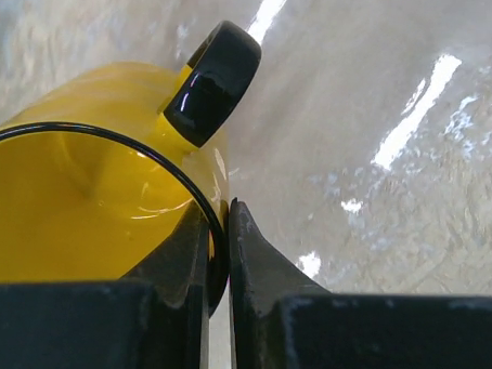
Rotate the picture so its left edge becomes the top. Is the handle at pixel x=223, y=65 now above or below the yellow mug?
Below
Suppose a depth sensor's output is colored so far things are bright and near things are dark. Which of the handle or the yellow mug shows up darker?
The handle
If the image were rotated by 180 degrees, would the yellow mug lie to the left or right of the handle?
Right
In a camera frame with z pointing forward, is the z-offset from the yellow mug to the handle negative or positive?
Negative
